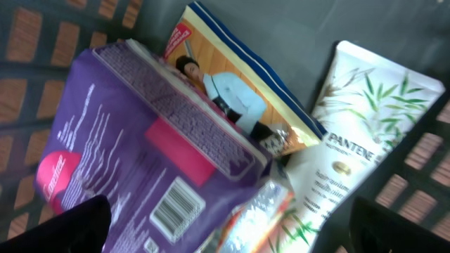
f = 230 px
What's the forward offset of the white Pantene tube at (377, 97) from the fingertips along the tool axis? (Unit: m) 0.083 meters
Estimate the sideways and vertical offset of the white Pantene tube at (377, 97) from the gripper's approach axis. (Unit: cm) right by 10.8 centimeters, up by 2.1 centimeters
